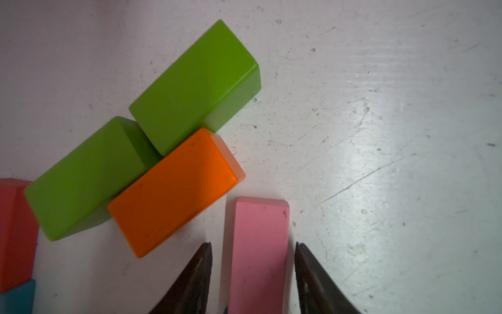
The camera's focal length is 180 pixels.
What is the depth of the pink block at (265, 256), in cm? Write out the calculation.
Physical size ≈ 2.8 cm
Endpoints: (231, 255), (286, 258)
Size in pixels = √((286 − 231)² + (258 − 255)²) = 55 px
Depth = focal length × physical size / size in pixels = 180 × 2.8 / 55 = 9.2 cm
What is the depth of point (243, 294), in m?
0.091
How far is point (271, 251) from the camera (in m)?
0.090
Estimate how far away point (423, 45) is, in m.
0.100
